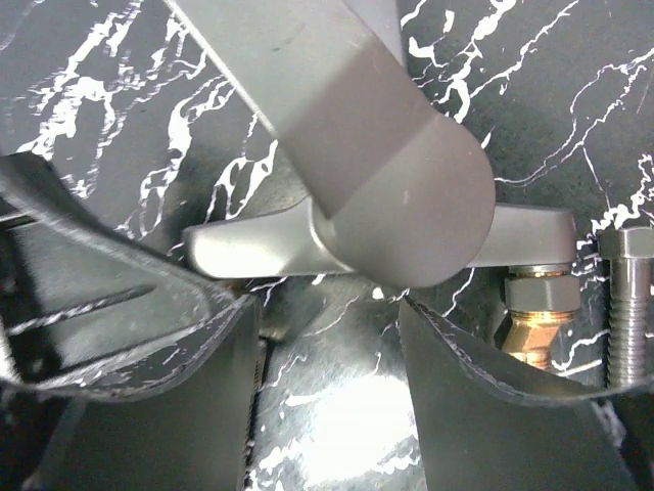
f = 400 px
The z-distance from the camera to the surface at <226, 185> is 9.4 in.
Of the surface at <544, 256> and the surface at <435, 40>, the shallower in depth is the surface at <544, 256>.
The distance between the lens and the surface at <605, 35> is 7.5 in.
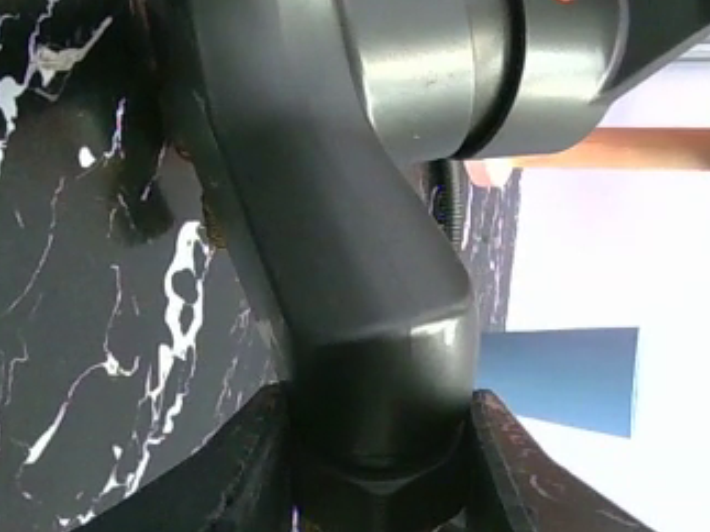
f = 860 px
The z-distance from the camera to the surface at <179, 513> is 3.5 in.
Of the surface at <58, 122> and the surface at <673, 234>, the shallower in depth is the surface at <58, 122>.
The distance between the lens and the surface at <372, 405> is 4.9 in.
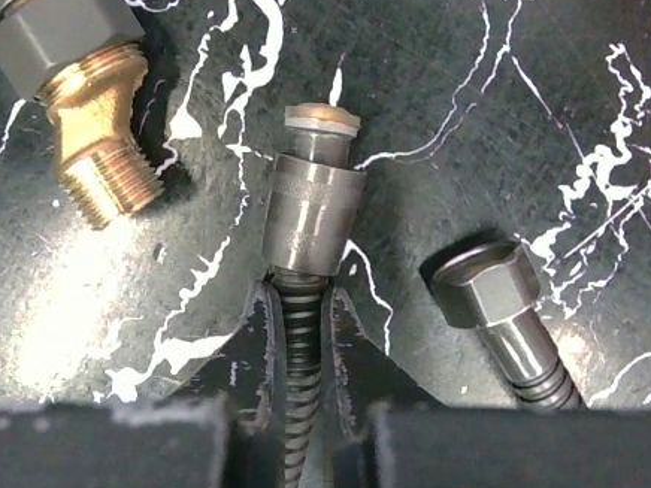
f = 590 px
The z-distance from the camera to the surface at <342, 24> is 5.7 in.
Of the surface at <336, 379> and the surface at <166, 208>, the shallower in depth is the surface at <336, 379>.
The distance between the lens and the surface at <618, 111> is 5.9 in.
